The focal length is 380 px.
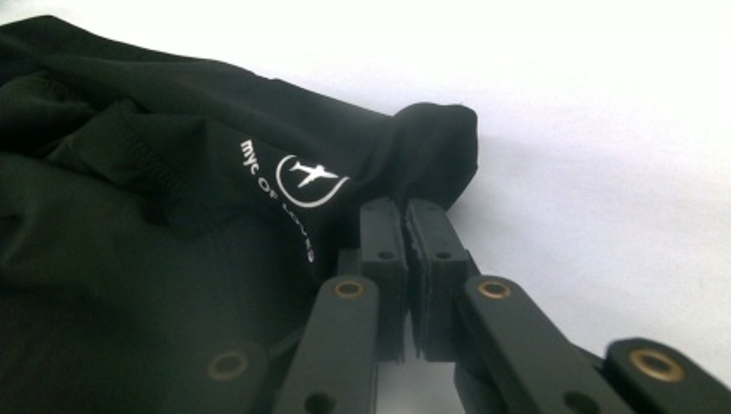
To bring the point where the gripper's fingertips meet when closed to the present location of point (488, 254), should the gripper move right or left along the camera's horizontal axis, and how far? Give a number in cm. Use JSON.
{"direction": "right", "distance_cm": 3.1}

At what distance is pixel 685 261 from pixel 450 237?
0.080 m

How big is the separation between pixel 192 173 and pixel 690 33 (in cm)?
22.4

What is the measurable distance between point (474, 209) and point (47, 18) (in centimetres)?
28.1

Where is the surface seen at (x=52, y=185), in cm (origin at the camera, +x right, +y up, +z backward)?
(-13.3, 0.9, -15.9)

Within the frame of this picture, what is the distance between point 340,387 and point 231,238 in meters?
0.092

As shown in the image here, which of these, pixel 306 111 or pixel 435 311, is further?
pixel 306 111

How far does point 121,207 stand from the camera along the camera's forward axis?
14.6 centimetres

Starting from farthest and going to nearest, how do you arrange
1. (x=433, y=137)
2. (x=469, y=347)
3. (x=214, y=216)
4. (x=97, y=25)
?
(x=97, y=25)
(x=214, y=216)
(x=433, y=137)
(x=469, y=347)

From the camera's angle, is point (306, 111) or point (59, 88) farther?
point (59, 88)

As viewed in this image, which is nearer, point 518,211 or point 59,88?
point 518,211

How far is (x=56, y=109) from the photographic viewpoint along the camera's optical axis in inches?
7.26

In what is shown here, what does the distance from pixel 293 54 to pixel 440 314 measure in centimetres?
16.6

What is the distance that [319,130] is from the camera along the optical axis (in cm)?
14.7

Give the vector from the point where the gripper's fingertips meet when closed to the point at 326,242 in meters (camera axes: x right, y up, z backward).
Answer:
(-0.020, -0.004, -0.001)

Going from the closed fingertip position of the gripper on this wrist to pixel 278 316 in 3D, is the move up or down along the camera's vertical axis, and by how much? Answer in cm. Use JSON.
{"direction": "down", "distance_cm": 2.5}

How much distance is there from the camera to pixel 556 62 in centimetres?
16.7

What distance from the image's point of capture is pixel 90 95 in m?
0.188

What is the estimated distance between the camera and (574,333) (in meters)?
0.103

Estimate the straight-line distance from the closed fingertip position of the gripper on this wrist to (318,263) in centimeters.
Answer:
2.5

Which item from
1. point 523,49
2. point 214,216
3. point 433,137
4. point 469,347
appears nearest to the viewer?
point 469,347

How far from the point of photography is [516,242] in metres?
0.121

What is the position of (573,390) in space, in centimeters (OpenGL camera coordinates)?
(2.6, -2.3, -4.6)

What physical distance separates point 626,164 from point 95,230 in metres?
0.192

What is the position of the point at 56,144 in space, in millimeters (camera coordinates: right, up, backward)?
(-151, 31, -182)

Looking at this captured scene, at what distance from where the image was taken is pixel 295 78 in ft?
0.605

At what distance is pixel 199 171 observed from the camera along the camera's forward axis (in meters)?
0.151
